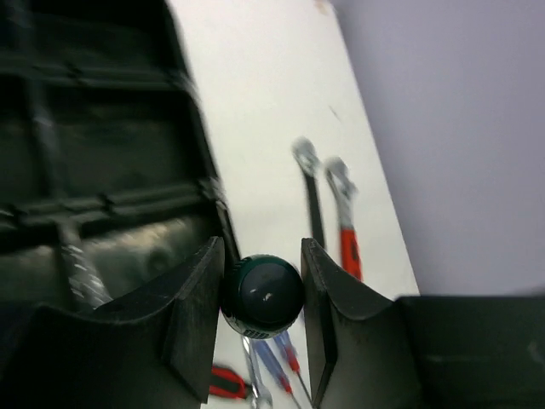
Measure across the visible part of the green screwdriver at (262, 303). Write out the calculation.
Actual size: about 3.3 cm
Edge pixels: (262, 255), (262, 338)
Size in pixels = 338 - 255 = 83 px
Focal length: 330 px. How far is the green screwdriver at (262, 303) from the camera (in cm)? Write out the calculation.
Depth = focal length * actual size / size in pixels = 330 * 3.3 / 83 = 13.1 cm
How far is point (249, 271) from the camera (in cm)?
13.5
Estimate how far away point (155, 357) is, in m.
0.062
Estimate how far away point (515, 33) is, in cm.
52.3
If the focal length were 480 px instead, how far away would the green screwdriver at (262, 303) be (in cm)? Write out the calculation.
Depth = focal length * actual size / size in pixels = 480 * 3.3 / 83 = 19.1 cm
